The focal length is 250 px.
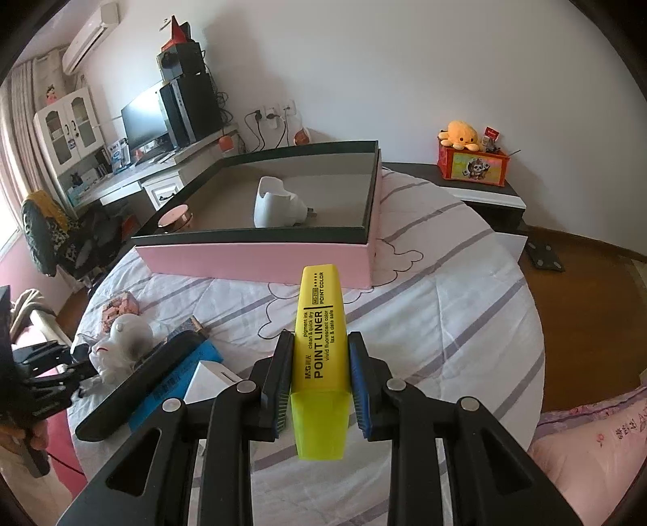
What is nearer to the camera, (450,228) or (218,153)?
(450,228)

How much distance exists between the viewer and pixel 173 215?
0.842ft

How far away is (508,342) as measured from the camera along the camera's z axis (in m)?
0.138

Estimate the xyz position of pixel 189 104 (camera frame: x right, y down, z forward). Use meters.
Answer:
(-0.613, -0.819, 0.856)

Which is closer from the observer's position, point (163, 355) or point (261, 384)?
point (261, 384)

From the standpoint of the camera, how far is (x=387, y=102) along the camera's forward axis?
3.121 feet

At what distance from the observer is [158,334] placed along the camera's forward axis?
20.1 centimetres

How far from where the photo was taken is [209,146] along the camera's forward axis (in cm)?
103.1

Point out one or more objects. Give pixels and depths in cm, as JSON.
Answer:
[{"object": "copper-lidded jar", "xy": [174, 215], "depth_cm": 25.3}, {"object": "white holder", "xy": [276, 202], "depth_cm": 23.6}, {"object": "pink box", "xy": [258, 261], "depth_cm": 21.1}]

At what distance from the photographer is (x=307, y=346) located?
0.103m

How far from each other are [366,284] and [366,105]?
1.171 metres

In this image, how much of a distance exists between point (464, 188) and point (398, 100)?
52.4 cm

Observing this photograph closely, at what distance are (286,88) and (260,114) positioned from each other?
8.46 inches

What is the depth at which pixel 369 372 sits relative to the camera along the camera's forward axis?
83 millimetres

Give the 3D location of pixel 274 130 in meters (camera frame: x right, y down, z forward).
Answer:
(-0.239, -0.799, 1.175)

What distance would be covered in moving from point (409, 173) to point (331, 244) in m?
1.068

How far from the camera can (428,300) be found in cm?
18.1

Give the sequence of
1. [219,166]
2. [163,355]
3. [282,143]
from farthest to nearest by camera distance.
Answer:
[282,143] > [219,166] > [163,355]
